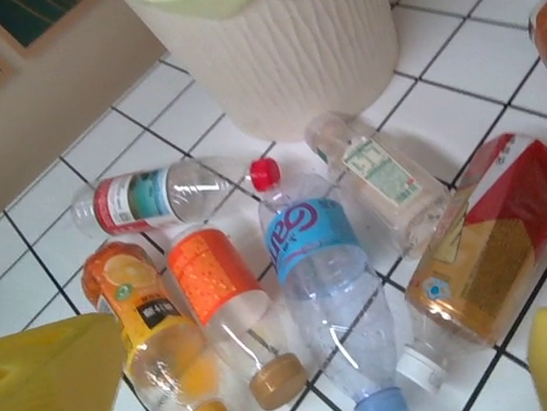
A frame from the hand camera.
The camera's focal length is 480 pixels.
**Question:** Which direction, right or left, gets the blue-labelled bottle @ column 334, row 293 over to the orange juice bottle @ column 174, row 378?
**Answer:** left

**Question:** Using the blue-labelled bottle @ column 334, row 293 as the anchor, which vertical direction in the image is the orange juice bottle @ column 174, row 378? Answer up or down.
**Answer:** down

